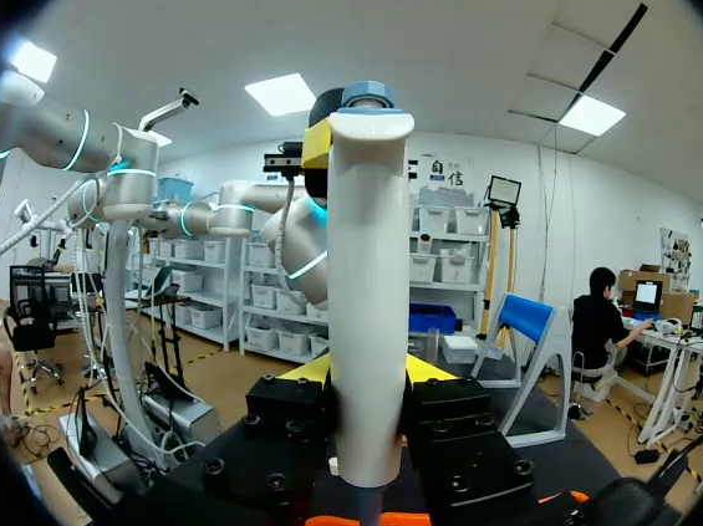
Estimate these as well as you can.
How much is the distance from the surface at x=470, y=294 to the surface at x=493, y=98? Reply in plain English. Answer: The surface at x=470, y=294 and the surface at x=493, y=98 sit about 1.96m from each other.
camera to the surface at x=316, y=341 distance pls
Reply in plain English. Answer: The surface at x=316, y=341 lies at roughly 2.36m from the camera.
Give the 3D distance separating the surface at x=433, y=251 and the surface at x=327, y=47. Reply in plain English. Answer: The surface at x=327, y=47 lies at a distance from the surface at x=433, y=251 of about 1.98m.
